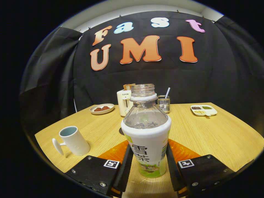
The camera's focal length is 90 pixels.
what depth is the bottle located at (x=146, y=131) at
7.9 centimeters.

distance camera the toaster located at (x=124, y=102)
46.4 centimeters.

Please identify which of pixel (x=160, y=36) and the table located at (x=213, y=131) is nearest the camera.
The table located at (x=213, y=131).

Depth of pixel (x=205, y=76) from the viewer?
50.3 centimeters.

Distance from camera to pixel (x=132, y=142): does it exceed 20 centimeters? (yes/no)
No.

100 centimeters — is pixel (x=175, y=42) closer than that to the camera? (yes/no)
Yes.

